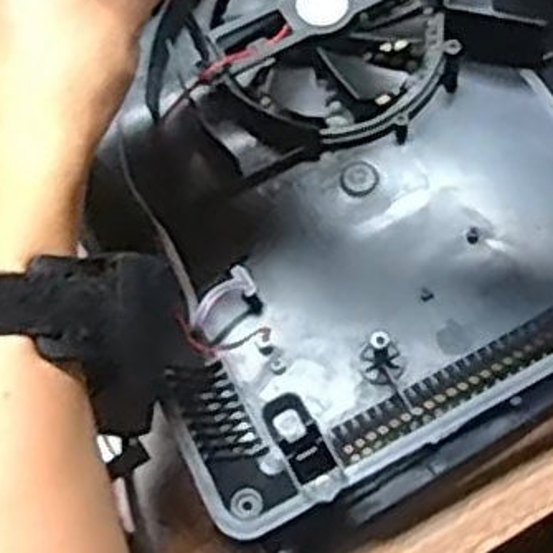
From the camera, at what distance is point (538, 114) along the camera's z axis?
20.64 inches

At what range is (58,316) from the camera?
338 millimetres

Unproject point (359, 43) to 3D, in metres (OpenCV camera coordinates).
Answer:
(0.043, -0.122, 0.536)

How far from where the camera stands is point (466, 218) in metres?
0.508

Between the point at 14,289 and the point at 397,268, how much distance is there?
8.66 inches

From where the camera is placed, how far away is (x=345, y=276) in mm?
506

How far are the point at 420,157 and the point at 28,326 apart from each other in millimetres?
260

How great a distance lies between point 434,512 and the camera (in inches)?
18.68

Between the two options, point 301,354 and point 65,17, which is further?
point 301,354

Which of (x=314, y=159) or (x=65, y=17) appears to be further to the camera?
(x=314, y=159)

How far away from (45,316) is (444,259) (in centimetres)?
22.9

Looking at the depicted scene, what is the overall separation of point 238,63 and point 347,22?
0.198 ft

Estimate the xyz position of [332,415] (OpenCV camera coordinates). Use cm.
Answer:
(2.6, 6.4, 47.4)

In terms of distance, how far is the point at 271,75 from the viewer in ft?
1.762

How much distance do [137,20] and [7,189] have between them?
8.9cm

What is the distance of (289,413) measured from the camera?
49.2 cm

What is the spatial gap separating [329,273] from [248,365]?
0.061 meters

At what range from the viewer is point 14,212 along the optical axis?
1.139 feet

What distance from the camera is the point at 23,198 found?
1.143ft

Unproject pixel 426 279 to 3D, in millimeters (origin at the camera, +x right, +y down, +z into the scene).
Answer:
(73, 2, 499)
